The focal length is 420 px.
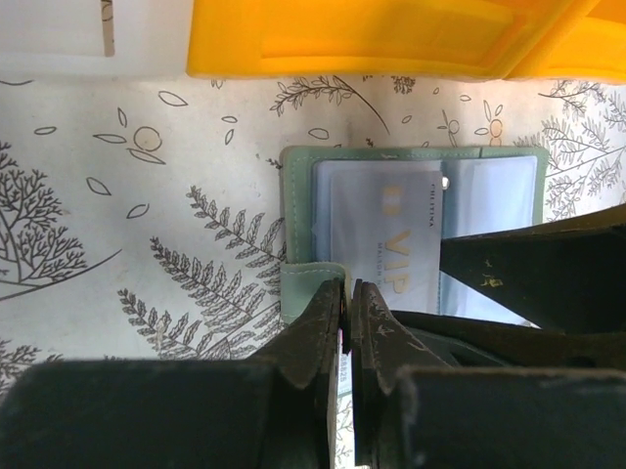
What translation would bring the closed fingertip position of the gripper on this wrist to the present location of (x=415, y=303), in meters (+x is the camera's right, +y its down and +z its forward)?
(0.034, 0.011, 0.041)

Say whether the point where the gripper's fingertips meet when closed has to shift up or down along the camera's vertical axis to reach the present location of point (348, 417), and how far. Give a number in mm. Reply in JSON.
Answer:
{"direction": "down", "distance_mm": 61}

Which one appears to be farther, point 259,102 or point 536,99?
point 536,99

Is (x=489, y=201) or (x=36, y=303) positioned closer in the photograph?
(x=36, y=303)

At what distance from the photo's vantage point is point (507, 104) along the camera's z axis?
20.7cm

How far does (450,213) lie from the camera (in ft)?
0.64

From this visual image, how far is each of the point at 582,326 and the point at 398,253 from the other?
0.256ft

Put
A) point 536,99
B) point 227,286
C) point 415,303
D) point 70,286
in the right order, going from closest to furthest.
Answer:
point 70,286, point 227,286, point 415,303, point 536,99

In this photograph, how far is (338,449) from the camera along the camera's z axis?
7.22 inches

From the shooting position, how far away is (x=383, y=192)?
17.1cm

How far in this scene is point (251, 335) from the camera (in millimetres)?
156

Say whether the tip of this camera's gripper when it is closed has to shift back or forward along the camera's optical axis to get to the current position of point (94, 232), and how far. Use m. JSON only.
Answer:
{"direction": "back", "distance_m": 0.022}

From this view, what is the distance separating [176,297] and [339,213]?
0.07 meters

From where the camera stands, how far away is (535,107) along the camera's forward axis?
0.22m

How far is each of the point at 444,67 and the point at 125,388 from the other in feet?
0.45

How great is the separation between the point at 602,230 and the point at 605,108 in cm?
18.0

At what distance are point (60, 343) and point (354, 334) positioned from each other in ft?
0.29

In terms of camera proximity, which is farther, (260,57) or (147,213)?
(147,213)

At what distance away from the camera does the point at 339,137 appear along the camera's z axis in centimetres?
16.1

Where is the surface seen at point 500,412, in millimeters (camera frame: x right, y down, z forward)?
(14, 13, 29)

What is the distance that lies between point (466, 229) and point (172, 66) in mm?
152

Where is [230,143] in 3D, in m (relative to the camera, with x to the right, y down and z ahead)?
(-0.027, -0.030, 0.141)

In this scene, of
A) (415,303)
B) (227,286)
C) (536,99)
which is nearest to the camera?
(227,286)

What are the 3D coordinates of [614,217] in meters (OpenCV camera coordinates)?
(0.102, -0.006, 0.132)

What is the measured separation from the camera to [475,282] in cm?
17.7

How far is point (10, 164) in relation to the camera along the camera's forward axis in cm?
11.5

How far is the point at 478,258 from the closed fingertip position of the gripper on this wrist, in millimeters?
61
